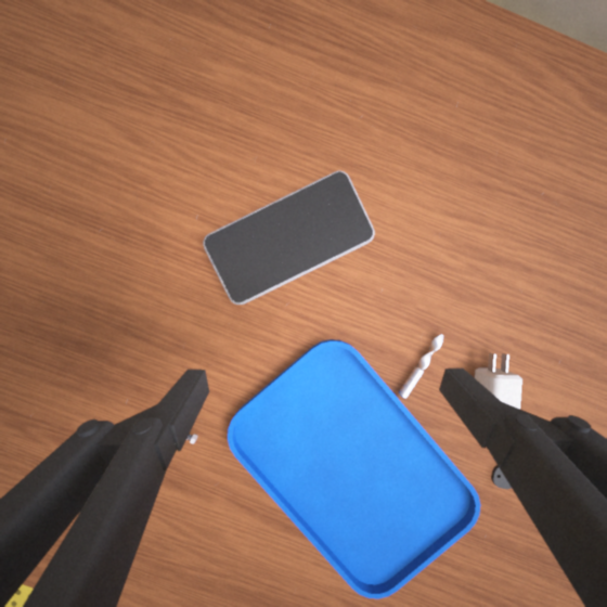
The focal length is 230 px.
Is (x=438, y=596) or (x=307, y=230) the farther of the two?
(x=438, y=596)

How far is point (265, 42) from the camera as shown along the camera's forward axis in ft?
0.750

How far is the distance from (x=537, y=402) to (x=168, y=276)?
0.401 metres

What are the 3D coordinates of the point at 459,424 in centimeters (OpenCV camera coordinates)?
(16.2, 12.6, 24.2)

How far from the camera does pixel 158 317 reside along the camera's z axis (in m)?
0.235

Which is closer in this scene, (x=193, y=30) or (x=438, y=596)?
(x=193, y=30)

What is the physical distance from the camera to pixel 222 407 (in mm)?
239

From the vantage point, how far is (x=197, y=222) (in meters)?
0.233

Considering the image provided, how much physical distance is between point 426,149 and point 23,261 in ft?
1.373

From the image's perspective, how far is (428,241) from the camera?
236 millimetres

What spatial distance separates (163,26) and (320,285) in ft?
0.969

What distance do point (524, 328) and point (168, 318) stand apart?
364 millimetres

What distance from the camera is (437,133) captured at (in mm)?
233

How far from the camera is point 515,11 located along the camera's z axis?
0.815ft

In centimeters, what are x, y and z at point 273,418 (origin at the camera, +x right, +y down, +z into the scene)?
(-3.0, 11.7, 23.7)

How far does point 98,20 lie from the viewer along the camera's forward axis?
8.90 inches

